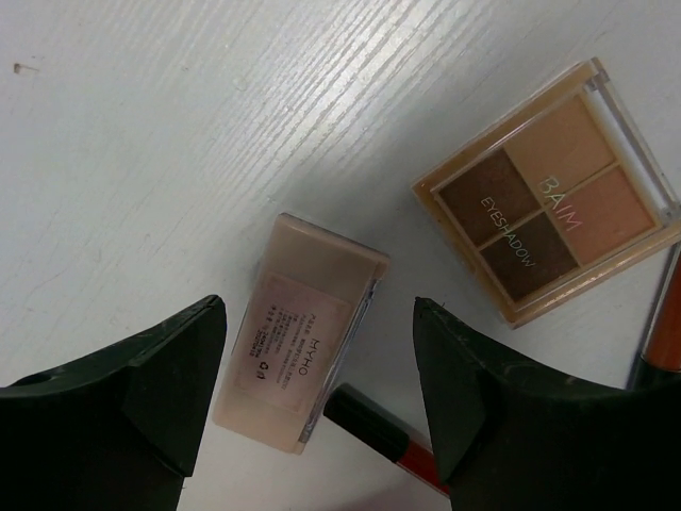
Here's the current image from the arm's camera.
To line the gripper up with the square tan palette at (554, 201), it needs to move 8.2 centimetres to the right.
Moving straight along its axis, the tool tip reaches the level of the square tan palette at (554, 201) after 2.5 centimetres.
